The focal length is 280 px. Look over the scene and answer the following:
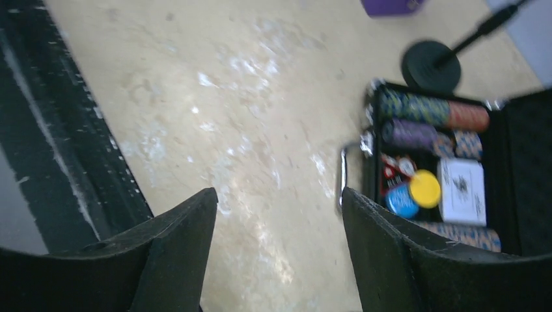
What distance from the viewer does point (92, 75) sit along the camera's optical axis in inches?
14.74

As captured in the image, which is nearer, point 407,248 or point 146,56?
point 407,248

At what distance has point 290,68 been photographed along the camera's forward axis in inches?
17.06

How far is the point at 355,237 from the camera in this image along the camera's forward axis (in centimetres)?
12.8

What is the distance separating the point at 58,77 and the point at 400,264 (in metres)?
0.450

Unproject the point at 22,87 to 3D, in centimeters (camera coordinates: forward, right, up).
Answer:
(34.9, -32.4, 9.1)

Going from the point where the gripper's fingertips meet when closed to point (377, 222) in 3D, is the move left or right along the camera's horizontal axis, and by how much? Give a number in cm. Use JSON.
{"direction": "right", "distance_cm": 3.6}

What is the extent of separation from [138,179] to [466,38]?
49.1 cm

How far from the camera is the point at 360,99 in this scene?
0.445 metres

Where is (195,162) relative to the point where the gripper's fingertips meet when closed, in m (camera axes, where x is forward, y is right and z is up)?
(0.228, -0.112, 0.023)

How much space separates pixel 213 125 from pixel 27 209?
236 mm

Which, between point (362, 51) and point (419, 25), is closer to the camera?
point (362, 51)

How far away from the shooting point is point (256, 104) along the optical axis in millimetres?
410

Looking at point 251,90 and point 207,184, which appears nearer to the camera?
point 207,184

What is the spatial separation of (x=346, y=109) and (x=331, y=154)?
0.256 feet

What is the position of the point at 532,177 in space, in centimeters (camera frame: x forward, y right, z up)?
(40.0, 36.0, -2.5)

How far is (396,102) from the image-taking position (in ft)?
1.326

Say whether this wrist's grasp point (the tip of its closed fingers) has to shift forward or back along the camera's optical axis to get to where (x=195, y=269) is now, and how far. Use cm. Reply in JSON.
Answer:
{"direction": "back", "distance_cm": 3.6}

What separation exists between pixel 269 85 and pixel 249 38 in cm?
8.2

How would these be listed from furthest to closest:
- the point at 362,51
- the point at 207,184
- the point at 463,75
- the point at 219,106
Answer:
1. the point at 463,75
2. the point at 362,51
3. the point at 219,106
4. the point at 207,184

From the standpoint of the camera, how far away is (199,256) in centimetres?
11.7

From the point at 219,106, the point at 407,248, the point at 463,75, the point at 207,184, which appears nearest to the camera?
the point at 407,248

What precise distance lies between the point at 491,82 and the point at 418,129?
0.759 feet

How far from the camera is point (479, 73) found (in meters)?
0.505

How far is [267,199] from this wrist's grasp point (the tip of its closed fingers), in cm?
23.8

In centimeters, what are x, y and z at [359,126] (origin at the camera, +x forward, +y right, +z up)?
(43.5, 12.1, 5.2)

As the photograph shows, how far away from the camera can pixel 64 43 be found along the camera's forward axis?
375 mm
